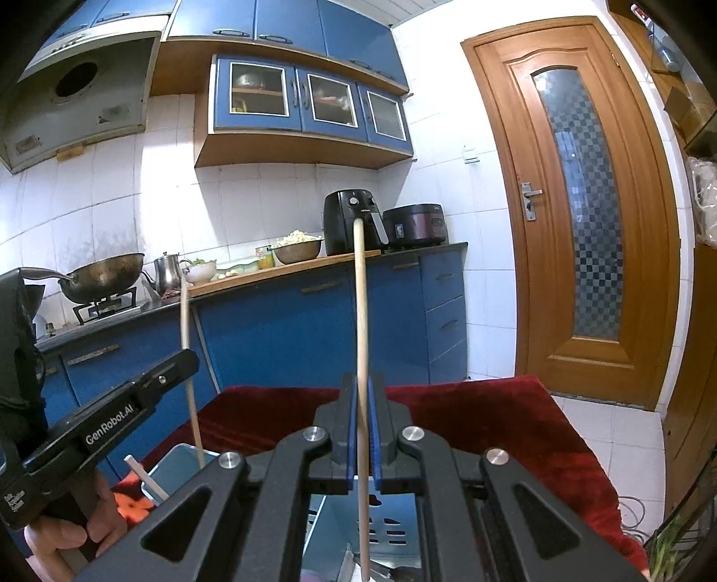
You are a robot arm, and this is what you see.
Comparing the red-covered bench at [493, 417] with the blue tray at [179, 461], the nearer to the camera is the blue tray.
The camera sees the surface at [343, 176] at a depth of 142 cm.
The surface at [442, 417] sits 33 cm from the camera.
By my estimate, the surface at [387, 182] is 156 cm from the camera.
The distance of the red-covered bench at [493, 417] from the blue tray at [179, 461] is about 34 cm.
The distance from the camera to the surface at [545, 429] comes out to 24 cm.
The surface at [541, 316] sits 111 cm from the camera.
